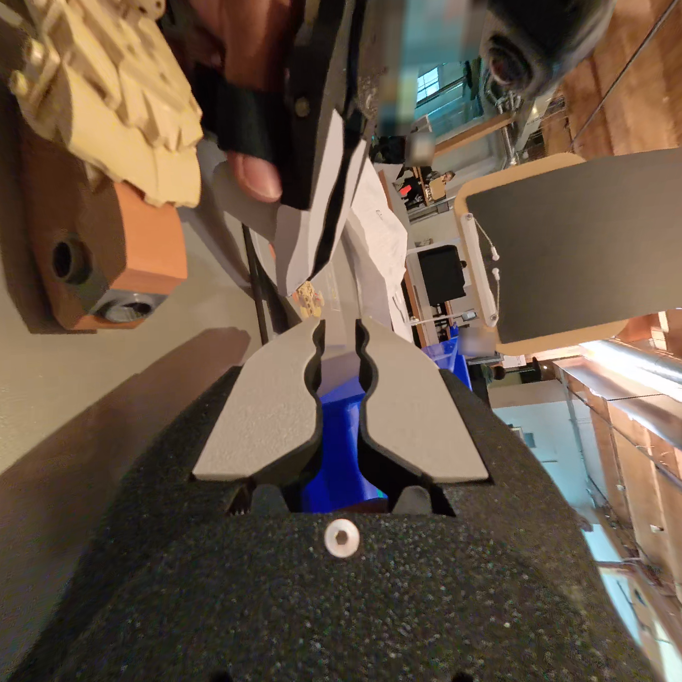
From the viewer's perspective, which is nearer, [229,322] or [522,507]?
[522,507]

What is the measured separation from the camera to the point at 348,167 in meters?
0.163

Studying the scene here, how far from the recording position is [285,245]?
145 millimetres

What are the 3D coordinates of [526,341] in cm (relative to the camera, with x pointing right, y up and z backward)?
(33.7, -0.1, -51.8)

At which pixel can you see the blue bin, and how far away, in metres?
(339, 424), 0.150 metres

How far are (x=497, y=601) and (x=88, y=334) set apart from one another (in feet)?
0.422

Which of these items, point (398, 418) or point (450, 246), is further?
point (450, 246)

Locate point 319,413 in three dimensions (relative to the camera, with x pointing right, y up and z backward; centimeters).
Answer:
(-0.6, -2.0, -7.9)

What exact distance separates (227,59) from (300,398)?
0.132m

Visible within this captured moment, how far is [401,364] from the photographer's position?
97 millimetres

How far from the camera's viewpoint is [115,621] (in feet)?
0.133

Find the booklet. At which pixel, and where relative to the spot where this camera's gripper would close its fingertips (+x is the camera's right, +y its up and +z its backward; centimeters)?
(332, 287), offset (-0.9, 4.3, -14.0)

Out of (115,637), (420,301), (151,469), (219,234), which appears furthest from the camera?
(420,301)

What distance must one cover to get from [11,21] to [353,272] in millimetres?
301

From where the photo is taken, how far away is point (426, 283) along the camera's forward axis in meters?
2.696

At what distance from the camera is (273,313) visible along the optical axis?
188 millimetres

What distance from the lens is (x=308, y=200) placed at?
5.01 inches

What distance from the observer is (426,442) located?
0.071 metres

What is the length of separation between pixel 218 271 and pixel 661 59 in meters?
5.563
